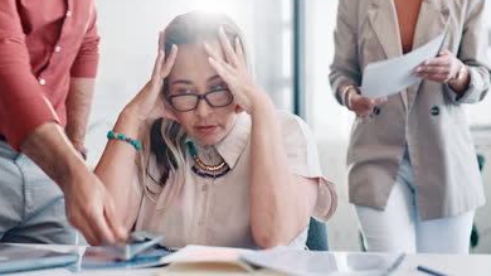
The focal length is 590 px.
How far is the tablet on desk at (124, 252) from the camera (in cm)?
95.3
